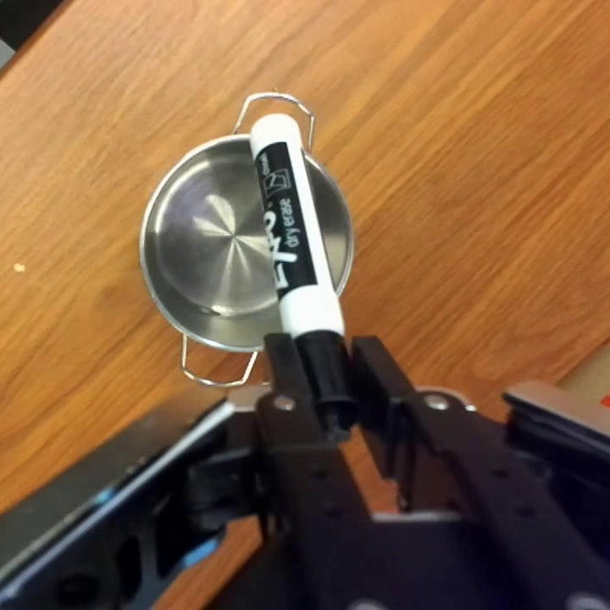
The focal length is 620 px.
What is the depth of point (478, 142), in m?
0.33
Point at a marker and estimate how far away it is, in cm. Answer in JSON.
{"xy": [312, 318], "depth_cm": 17.2}
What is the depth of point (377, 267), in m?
0.34
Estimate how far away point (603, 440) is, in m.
0.11
